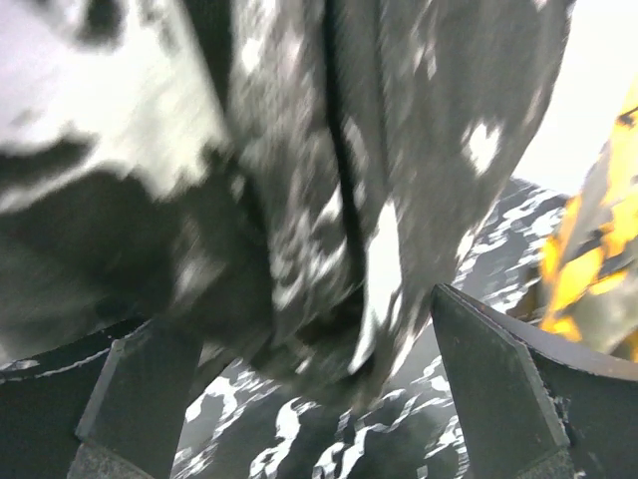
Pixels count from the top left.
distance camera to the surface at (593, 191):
38.0 centimetres
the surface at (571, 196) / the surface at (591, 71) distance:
17.9 centimetres
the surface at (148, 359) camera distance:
9.9 centimetres
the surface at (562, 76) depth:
51.6 centimetres
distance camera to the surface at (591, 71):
49.2 centimetres
